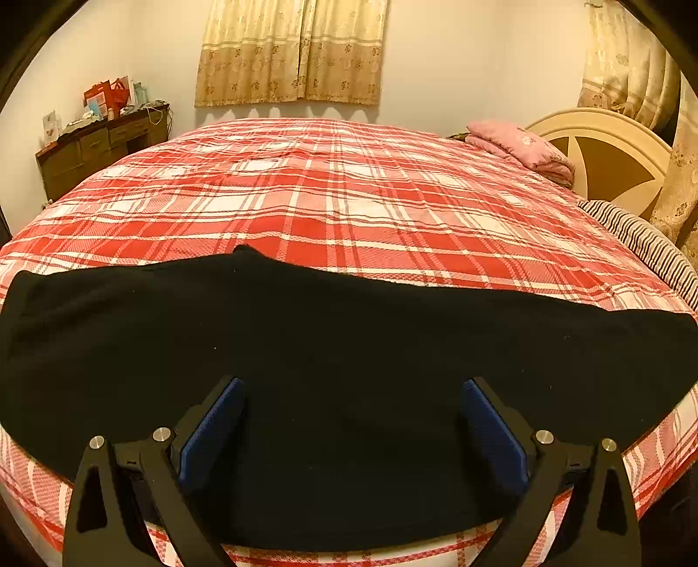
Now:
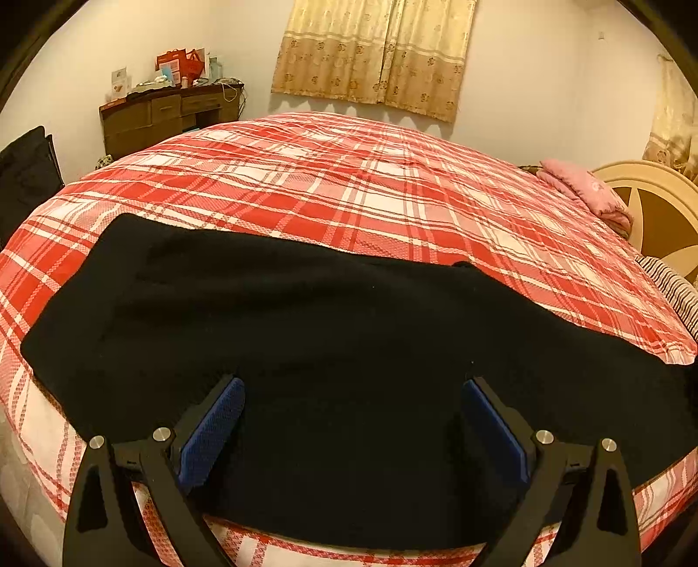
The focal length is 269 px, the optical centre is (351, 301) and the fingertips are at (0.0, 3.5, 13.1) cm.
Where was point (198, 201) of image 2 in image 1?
[75, 245]
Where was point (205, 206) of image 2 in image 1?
[78, 249]
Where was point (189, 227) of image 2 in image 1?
[60, 271]
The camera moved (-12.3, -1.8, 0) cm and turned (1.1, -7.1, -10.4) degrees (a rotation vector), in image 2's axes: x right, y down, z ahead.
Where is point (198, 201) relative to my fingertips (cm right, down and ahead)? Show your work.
Match in image 1: (75, 245)
Lens distortion: too large to triangulate
Estimated depth ≈ 20.5 cm
Right of the camera ≈ -14.1 cm
Down from the camera ≈ -9.2 cm
Offset = (right, down, depth) − fingertips = (-14.1, -9.2, 20.5) − (0.0, 3.5, 13.1) = (-14.1, -12.7, 7.4) cm
If I closed now, would that point be between the fingertips? no
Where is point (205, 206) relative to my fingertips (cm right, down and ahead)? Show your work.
Match in image 1: (78, 249)
Lens distortion: too large to triangulate
Estimated depth ≈ 20.0 cm
Right of the camera ≈ -12.8 cm
Down from the camera ≈ -8.2 cm
Offset = (right, down, depth) − fingertips = (-12.8, -8.2, 20.0) − (0.0, 3.5, 13.1) = (-12.8, -11.7, 6.9) cm
If I closed now, would that point be between the fingertips? no
